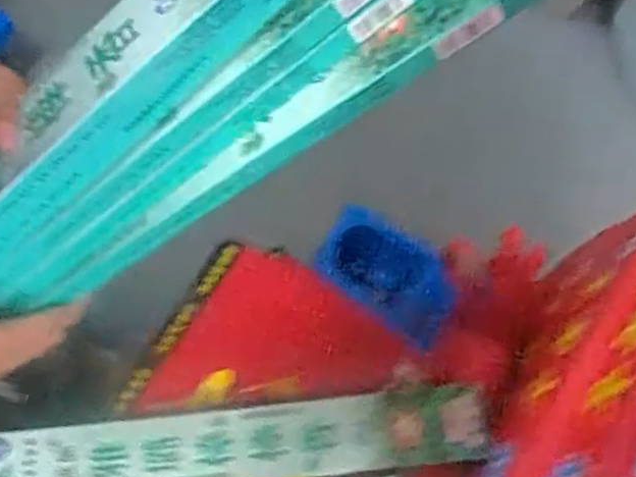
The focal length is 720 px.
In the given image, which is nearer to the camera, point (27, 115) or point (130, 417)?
point (27, 115)

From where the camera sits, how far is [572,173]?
1.474 meters

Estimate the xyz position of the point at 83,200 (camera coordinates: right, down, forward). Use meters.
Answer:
(-0.131, -0.021, 0.390)

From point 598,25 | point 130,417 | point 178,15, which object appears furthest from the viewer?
point 598,25

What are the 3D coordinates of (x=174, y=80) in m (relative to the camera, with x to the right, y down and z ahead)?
(-0.075, -0.083, 0.365)

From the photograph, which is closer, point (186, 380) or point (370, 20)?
point (370, 20)

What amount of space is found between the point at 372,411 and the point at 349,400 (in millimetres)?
26

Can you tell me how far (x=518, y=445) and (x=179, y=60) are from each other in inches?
19.83

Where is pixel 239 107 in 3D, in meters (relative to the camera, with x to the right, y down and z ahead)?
(-0.042, -0.069, 0.373)

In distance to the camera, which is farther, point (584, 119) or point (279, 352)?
point (584, 119)

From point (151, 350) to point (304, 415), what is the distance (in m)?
0.177

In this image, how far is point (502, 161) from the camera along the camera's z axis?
1.548m

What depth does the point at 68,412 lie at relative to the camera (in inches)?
28.17

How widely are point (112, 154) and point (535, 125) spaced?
1255mm

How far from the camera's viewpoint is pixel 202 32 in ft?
1.141

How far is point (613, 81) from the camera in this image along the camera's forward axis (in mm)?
1359

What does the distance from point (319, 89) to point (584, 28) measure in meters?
1.135

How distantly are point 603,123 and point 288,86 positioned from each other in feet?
3.863

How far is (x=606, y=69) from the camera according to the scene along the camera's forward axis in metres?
1.357

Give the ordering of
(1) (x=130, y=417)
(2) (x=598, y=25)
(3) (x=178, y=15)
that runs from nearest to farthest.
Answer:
(3) (x=178, y=15) → (1) (x=130, y=417) → (2) (x=598, y=25)

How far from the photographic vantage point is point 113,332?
2.511ft

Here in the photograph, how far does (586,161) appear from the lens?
1453 mm

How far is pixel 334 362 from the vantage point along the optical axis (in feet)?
2.482
